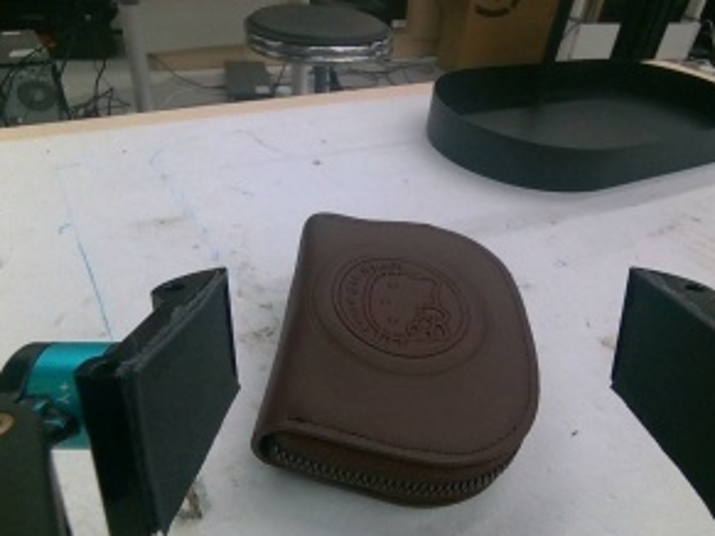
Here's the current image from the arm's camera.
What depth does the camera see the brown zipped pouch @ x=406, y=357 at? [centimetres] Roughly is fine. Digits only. 17
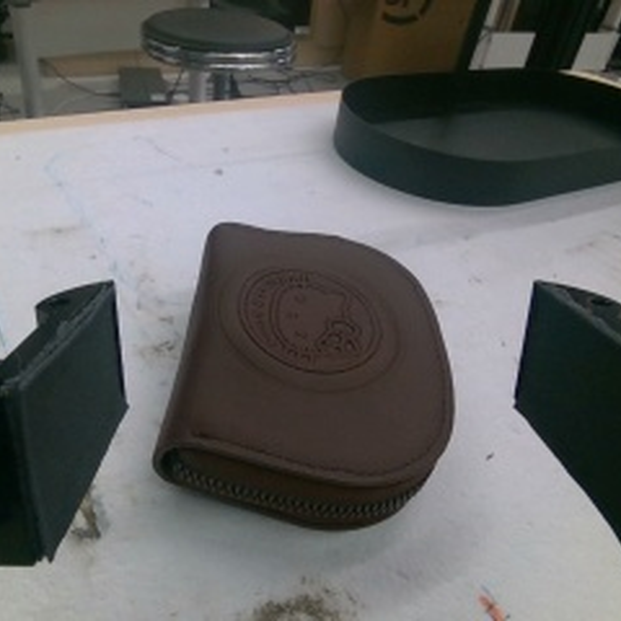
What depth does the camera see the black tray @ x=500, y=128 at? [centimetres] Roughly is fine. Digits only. 46
